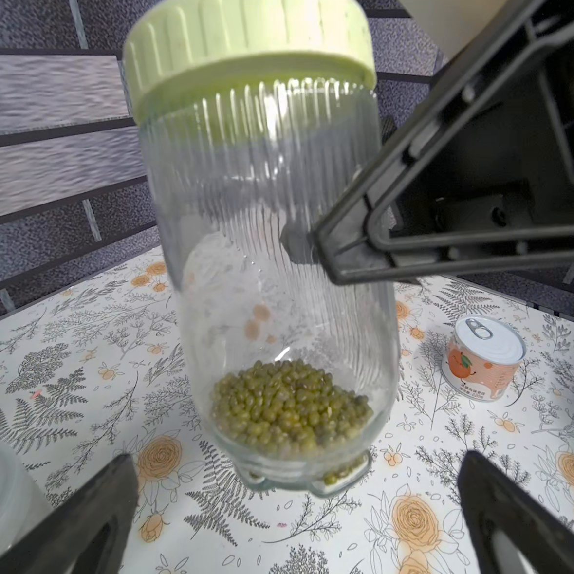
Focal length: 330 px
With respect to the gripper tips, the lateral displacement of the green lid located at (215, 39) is 1.8 centimeters to the left.
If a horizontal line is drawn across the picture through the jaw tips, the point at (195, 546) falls below it.
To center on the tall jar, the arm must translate left.
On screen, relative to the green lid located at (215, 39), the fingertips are lower.
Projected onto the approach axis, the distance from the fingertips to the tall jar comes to 2.9 centimeters.
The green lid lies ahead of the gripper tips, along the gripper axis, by 3.0 centimeters.
